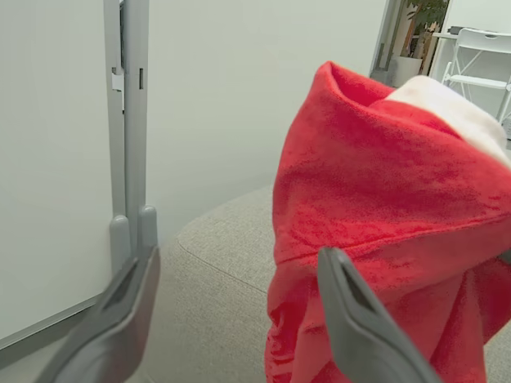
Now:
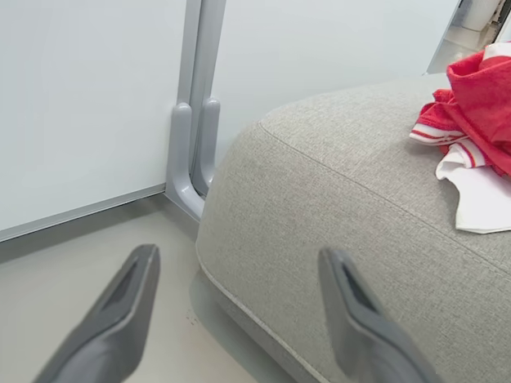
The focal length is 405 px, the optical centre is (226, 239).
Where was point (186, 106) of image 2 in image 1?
[122, 218]
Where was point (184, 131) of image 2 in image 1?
[123, 240]
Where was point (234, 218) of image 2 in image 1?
[163, 327]
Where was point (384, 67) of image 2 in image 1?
hidden
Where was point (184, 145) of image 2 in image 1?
[126, 251]
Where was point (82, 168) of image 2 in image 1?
[27, 290]
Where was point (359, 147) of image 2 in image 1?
[258, 254]
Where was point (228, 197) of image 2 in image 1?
[156, 308]
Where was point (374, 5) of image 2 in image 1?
[286, 101]
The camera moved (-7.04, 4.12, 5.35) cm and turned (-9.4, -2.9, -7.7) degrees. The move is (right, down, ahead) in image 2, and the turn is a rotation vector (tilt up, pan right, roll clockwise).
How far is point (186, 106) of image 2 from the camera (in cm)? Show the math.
Same point in image 1: (122, 218)
Lens distortion: small
Corrected for the turn = (122, 218) rotated by (9.4, 2.9, 7.7) degrees = (150, 138)
Shift in x = 150 - 186 = -36 px
Pixels from centre = 150 - 226 = -76 px
Depth = (focal length × move right - pixels from centre × move ahead) / shift = (405 × (-7.04) - (-76) × 5.35) / (-36) = (-2851.2 - (-406.6)) / (-36) = -2444.6 / (-36) = 67.9 cm
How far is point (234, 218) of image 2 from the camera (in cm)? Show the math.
Same point in image 1: (163, 327)
Lens distortion: small
Corrected for the turn = (163, 327) rotated by (9.4, 2.9, 7.7) degrees = (178, 251)
Shift in x = 178 - 234 = -56 px
Pixels from centre = 178 - 226 = -48 px
Depth = (focal length × move right - pixels from centre × move ahead) / shift = (405 × (-7.04) - (-48) × 5.35) / (-56) = (-2851.2 - (-256.8)) / (-56) = -2594.4 / (-56) = 46.3 cm
